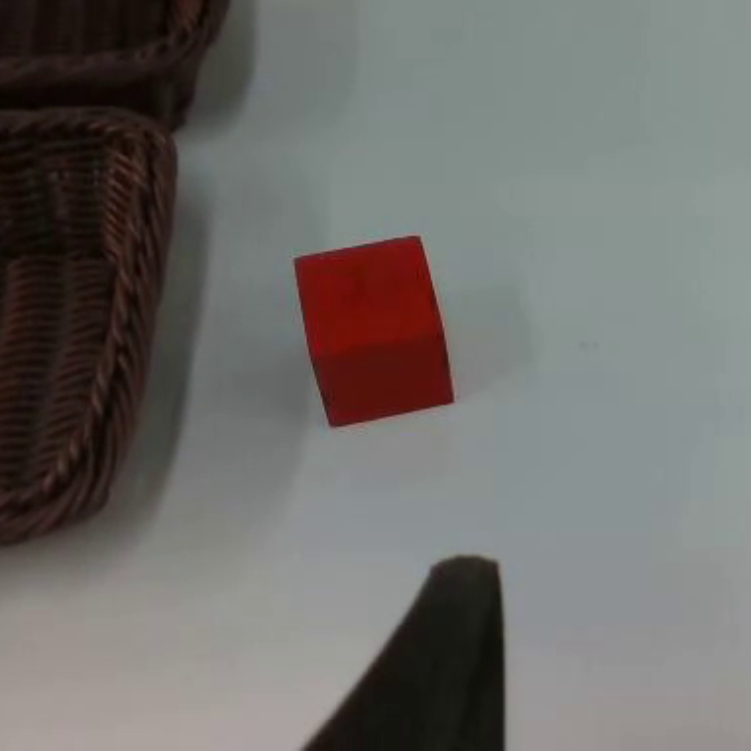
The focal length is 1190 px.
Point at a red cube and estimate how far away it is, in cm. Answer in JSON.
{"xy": [370, 307], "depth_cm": 43.9}
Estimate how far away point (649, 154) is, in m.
0.561
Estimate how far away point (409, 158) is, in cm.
56.1
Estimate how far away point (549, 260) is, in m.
0.518
